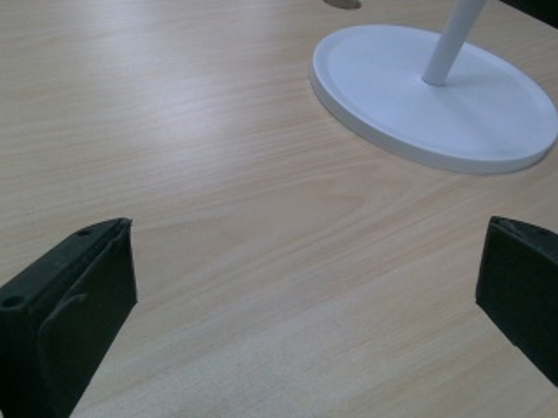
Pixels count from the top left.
point [251, 319] depth (from camera) - 175 millimeters.
distance between point [471, 175] and point [129, 328] - 238 millimeters.
point [27, 128] observed depth - 237 millimeters.
